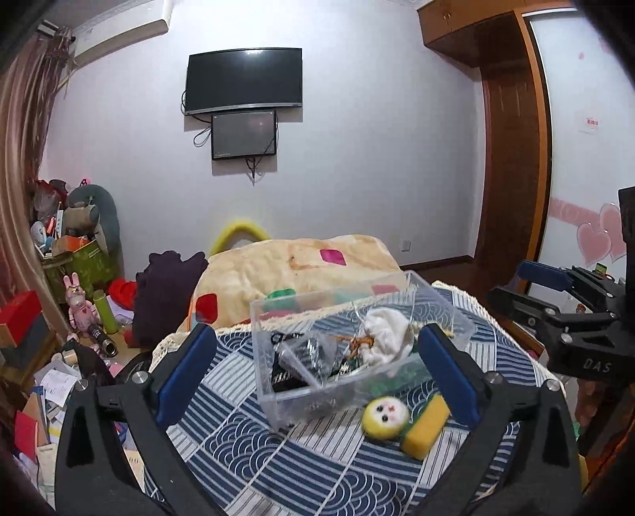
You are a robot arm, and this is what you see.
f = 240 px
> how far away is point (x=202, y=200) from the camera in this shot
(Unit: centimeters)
138.7 cm
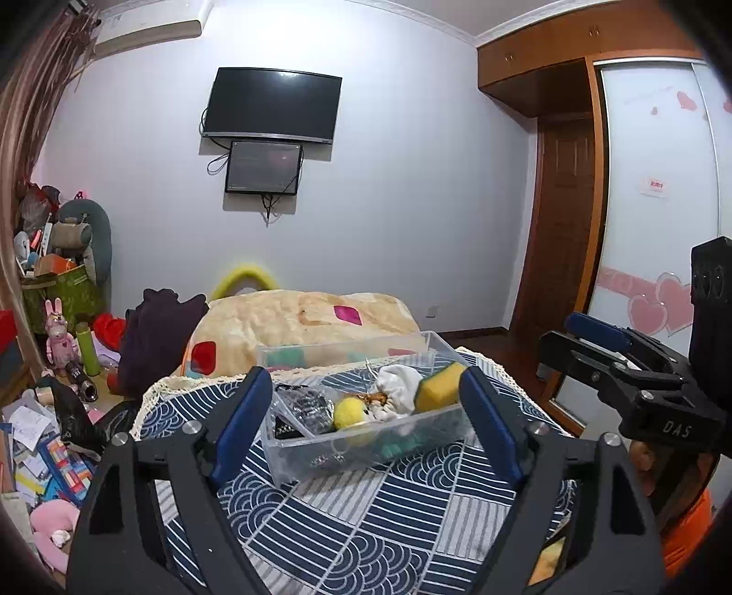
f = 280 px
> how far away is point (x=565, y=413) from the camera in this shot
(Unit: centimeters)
111.5 cm
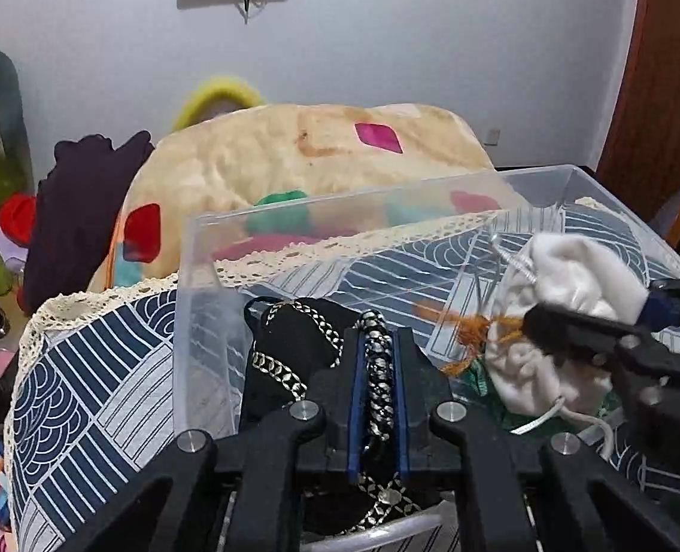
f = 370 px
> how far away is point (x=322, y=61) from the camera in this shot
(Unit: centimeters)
123.2 cm
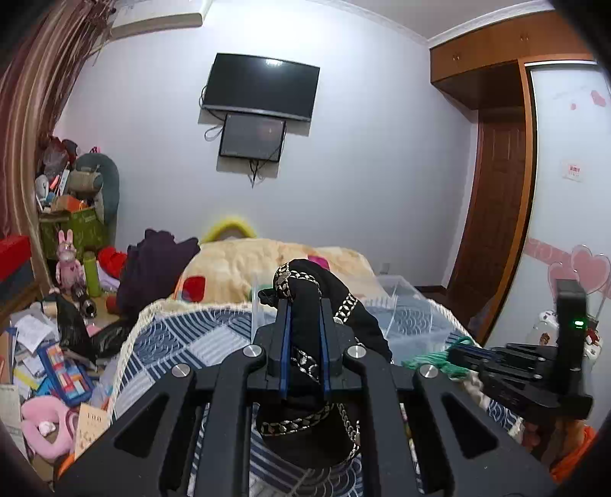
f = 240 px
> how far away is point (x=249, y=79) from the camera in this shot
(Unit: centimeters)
119.1 cm
